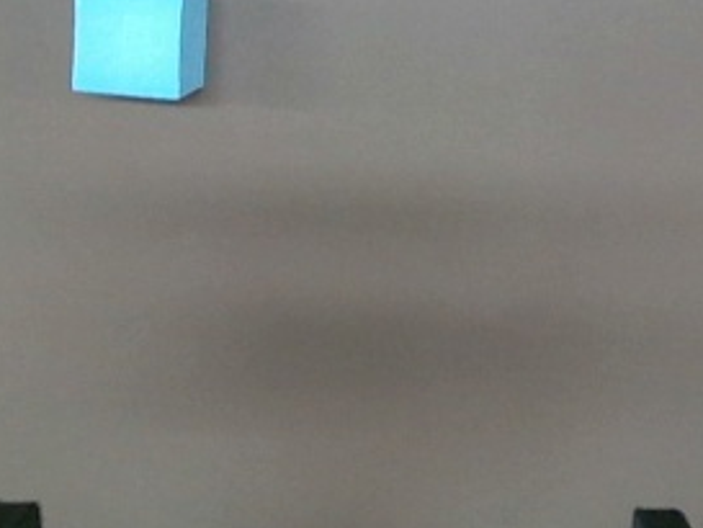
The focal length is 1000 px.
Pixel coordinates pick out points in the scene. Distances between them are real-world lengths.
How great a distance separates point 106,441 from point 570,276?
0.32 m

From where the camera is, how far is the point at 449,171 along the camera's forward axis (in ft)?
1.96

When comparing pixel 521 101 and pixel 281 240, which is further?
pixel 281 240

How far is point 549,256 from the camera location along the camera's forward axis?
609 mm

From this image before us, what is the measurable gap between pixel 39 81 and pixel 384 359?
0.27 meters

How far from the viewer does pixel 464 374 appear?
0.64 m

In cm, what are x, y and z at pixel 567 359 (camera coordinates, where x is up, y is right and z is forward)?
(-5.9, 13.6, 62.8)

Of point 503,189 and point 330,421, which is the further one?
point 330,421

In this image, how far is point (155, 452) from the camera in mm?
670

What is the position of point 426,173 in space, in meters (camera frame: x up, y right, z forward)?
(0.055, 0.046, 0.599)

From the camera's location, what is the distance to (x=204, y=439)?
26.17 inches

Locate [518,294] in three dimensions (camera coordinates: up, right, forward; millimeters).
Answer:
(-18, 104, 618)

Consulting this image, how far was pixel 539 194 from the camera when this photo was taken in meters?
0.60

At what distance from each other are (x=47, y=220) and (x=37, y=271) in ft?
0.11

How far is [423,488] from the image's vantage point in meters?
0.66

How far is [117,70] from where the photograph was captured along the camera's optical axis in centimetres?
53.2

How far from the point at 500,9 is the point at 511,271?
16.0cm

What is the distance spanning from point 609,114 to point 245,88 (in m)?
0.22

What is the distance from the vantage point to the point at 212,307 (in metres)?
0.64

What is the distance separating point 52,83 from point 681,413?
0.44m
